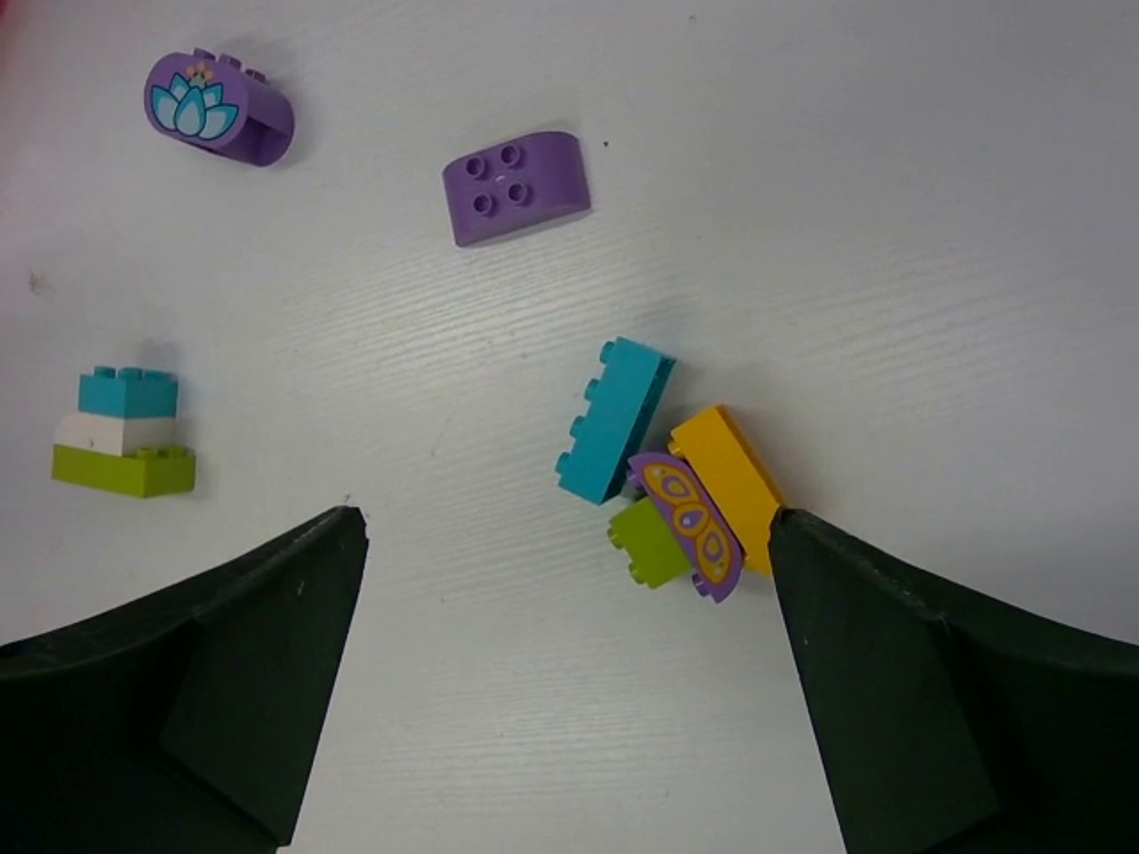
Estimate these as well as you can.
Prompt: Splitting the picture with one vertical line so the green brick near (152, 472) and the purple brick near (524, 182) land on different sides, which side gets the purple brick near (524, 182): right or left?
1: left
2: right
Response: 2

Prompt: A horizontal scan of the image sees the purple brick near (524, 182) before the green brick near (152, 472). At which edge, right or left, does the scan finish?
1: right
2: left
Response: 2

